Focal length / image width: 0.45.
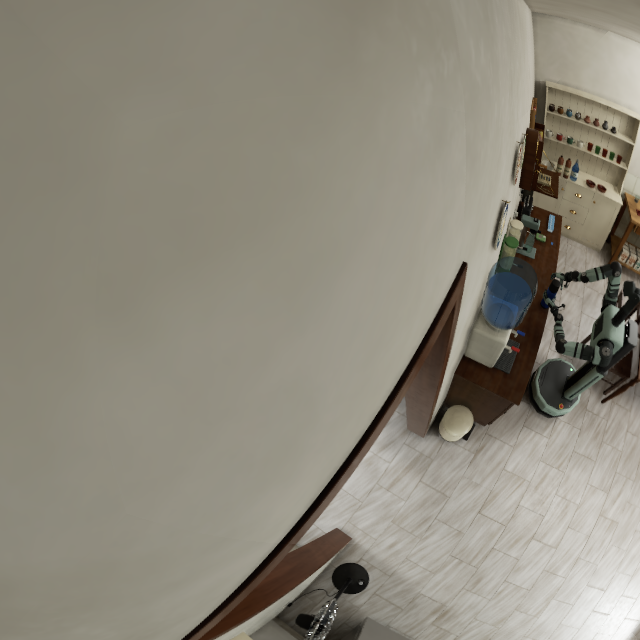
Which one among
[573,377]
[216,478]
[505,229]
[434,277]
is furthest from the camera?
[573,377]

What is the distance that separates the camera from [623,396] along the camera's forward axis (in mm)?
1641

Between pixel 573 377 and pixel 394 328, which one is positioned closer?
pixel 394 328

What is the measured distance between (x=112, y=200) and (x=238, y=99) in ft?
0.21

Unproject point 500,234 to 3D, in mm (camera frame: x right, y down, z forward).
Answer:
(736, -349, 972)

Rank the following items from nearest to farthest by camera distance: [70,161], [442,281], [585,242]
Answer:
[70,161]
[442,281]
[585,242]

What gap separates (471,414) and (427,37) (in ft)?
7.48

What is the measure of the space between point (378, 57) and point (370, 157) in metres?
0.07

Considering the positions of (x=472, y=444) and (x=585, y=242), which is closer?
(x=472, y=444)

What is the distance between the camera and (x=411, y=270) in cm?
30.9

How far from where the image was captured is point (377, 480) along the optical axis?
7.152 feet

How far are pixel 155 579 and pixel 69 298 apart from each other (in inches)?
10.55

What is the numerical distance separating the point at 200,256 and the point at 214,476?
15.2 cm

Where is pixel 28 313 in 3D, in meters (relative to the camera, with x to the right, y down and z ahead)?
(-0.096, -0.002, 0.059)

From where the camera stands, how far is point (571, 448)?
5.530 ft

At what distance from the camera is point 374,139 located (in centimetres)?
16.4

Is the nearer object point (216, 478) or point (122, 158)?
point (122, 158)

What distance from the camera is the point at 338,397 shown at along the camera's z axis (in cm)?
28.4

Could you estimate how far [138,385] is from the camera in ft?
0.34

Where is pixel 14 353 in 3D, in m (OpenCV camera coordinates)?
(-0.104, 0.011, 0.057)

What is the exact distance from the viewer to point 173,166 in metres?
0.08

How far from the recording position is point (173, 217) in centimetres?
9.2

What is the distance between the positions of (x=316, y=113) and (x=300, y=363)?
0.16 meters
